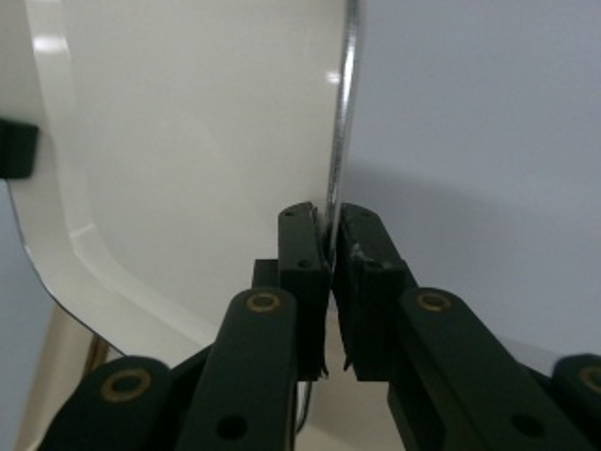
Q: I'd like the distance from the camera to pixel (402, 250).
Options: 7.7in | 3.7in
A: 7.7in
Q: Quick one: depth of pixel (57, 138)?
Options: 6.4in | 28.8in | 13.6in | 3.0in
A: 6.4in
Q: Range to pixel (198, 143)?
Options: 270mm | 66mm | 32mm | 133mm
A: 133mm
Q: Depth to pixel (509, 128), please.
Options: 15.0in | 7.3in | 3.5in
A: 7.3in
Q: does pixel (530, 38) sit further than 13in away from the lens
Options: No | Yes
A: No
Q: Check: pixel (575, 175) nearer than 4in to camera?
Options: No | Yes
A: No
